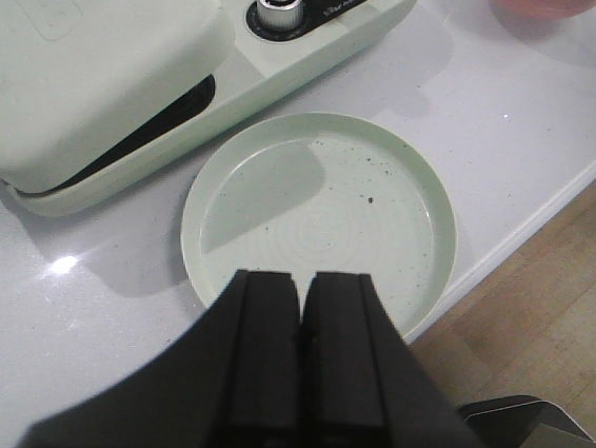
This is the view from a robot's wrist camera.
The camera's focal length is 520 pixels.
Prompt: How far is the spot at pixel (x=237, y=91) from me, looking through this camera, in inches? Roughly is fine. Digits only.
Response: 14

Prompt: For my depth test, please say which of the spot at pixel (x=173, y=230) and the spot at pixel (x=315, y=445) is the farther object.
Response: spot at pixel (x=173, y=230)

Prompt: How far back from the lens is the spot at pixel (x=498, y=367), in inches? Roughly is fine. Digits only.
Response: 42

Prompt: Does the spot at pixel (x=351, y=430) sit beyond the 6 inches mark from the camera? (Y/N)
Response: N

Prompt: Roughly how far is the spot at pixel (x=237, y=91) from the spot at pixel (x=392, y=385) in the actual scene, in inches? Roughly is fine. Digits only.
Response: 12

Prompt: What's the distance to the spot at pixel (x=124, y=306) from the camera position, in inches? Roughly is fine. Digits only.
Response: 14

Prompt: What distance is there between the spot at pixel (x=173, y=230) and the spot at pixel (x=498, y=367), in inches? Roughly is fine. Digits only.
Response: 36

